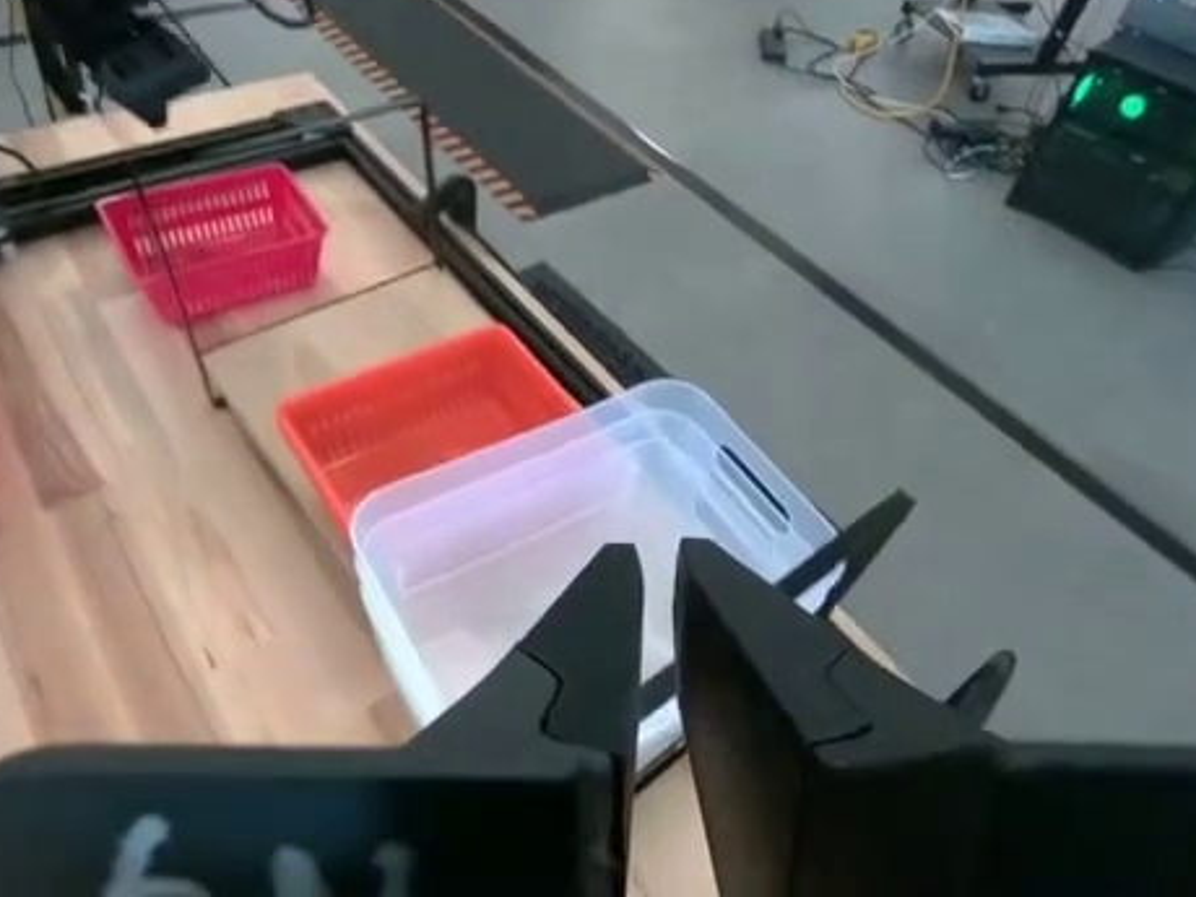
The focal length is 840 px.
In the real world, how wide is the red basket at (243,224)?
about 159 millimeters

distance camera the red basket at (243,224)
about 750 millimeters

